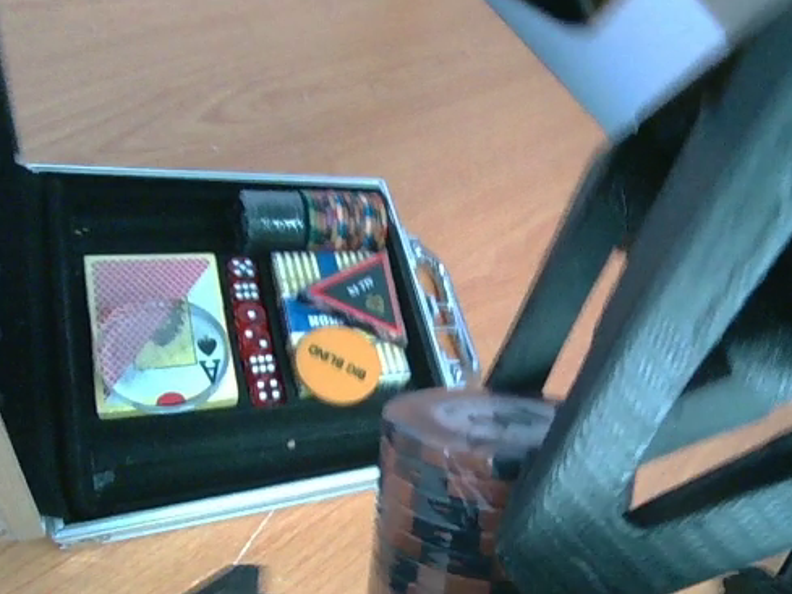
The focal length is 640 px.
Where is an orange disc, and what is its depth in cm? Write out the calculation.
Location: (336, 356)
Edges: (295, 366), (381, 366)
Size in pixels = 381 - 295 = 86 px
Real size ≈ 4.8 cm
Depth = focal length × real size / size in pixels = 640 × 4.8 / 86 = 35.7 cm
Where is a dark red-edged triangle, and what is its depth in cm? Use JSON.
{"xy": [360, 292], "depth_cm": 37.8}
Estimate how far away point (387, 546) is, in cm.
8.9
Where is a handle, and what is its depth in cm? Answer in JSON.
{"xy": [447, 324], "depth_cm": 43.8}
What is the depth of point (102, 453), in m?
0.294
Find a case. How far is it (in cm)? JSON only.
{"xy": [109, 479], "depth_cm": 29.6}
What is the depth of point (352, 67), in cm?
52.4
